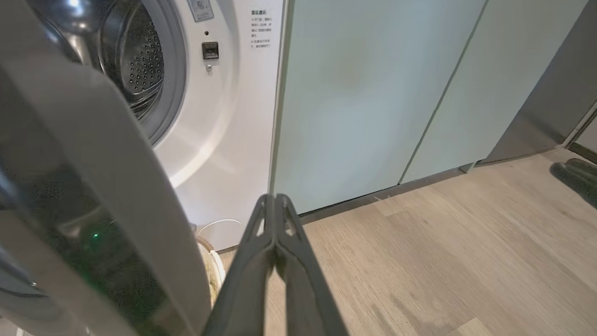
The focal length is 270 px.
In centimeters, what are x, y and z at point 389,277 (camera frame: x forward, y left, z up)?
(68.4, -21.8, -26.7)

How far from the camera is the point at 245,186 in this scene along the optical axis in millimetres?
522

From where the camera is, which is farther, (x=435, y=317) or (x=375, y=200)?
(x=375, y=200)

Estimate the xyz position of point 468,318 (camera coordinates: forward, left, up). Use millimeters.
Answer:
(631, -377, -334)

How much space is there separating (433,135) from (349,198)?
279 mm

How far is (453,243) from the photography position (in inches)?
31.50

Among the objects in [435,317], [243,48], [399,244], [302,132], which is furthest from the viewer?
[399,244]

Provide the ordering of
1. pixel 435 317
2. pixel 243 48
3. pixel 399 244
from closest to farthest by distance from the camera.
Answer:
1. pixel 243 48
2. pixel 435 317
3. pixel 399 244

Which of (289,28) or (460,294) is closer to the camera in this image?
(289,28)

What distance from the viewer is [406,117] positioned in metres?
0.628

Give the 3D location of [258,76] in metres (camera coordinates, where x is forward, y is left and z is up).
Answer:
(0.383, 0.058, 0.131)

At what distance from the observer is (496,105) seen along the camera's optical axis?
80.7cm

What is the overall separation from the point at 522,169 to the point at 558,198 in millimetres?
168

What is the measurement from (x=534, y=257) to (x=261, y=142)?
0.857m

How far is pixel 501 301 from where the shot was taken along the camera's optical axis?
67.6 cm

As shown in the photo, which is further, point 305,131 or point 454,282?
point 454,282

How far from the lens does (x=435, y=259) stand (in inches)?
29.34

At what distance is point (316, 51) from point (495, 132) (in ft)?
2.668

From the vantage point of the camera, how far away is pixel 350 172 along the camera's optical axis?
66.3 centimetres

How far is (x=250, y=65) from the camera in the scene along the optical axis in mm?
366

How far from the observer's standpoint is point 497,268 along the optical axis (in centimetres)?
75.1

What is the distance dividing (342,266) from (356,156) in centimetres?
27.6

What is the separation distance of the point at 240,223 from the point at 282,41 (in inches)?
15.41
